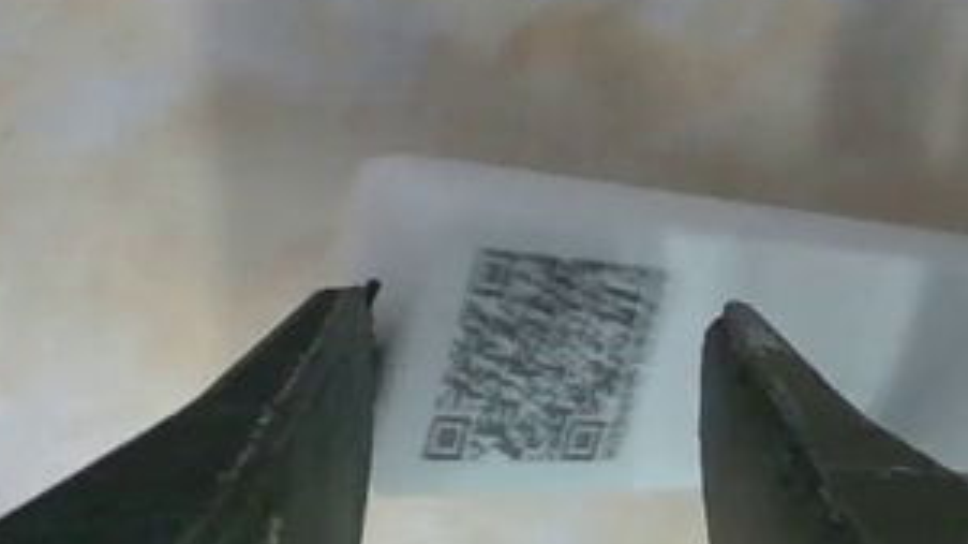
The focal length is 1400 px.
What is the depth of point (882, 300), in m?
0.191
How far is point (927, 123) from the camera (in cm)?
23.0
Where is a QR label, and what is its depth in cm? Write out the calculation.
Position in the image: (557, 320)
Edges: (521, 459), (571, 259)
Apparent size = √((571 - 521)² + (459 - 259)²) = 206 px
Actual size ≈ 2.5 cm
Distance from the camera = focal length · actual size / apparent size = 1400 · 2.5 / 206 = 17.0 cm
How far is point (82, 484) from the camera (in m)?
0.094
